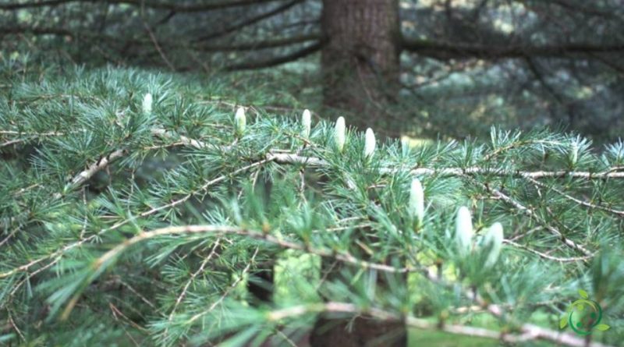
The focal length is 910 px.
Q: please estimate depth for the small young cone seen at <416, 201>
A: approximately 845 millimeters
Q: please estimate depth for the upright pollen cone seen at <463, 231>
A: approximately 783 millimeters
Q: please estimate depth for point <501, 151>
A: approximately 1123 millimeters
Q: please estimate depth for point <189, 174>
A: approximately 1057 millimeters
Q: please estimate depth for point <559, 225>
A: approximately 1006 millimeters
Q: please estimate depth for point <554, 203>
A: approximately 1036 millimeters
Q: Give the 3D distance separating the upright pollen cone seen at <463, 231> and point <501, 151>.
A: approximately 364 millimeters
